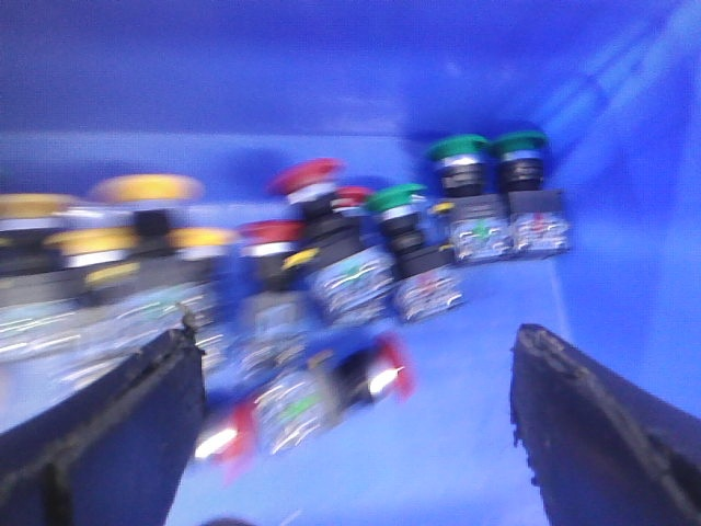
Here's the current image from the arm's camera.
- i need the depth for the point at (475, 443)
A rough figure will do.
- 12 inches
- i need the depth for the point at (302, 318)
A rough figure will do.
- 11 inches
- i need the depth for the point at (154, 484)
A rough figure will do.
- 4 inches
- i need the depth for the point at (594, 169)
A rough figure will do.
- 12 inches
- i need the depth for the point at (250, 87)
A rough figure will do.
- 11 inches
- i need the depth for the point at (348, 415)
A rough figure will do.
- 11 inches
